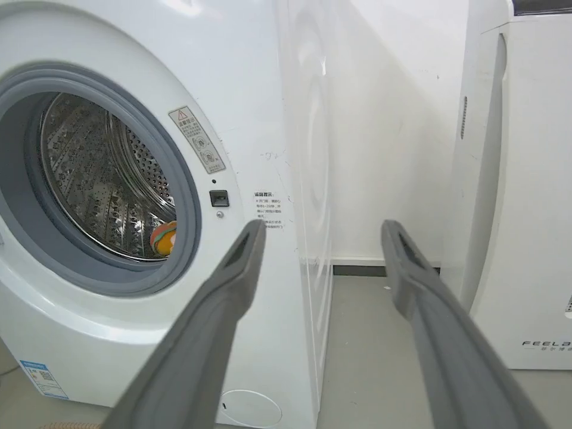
How far is the spot at [176, 161] from me, looking through this camera in centimeters? Format: JSON
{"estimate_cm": 37.7}
Camera-to-spot at [422, 96] range in centimeters? Format: JSON
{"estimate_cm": 71.7}
What's the depth to the spot at [279, 182] in centimeters? Format: JSON
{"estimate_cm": 33.7}
If I'm looking through this camera, how far away is the spot at [506, 35] in centimeters? Format: JSON
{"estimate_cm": 36.4}
How far is the spot at [176, 161] from the spot at [279, 182] in centimeters? Format: JSON
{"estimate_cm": 13.6}
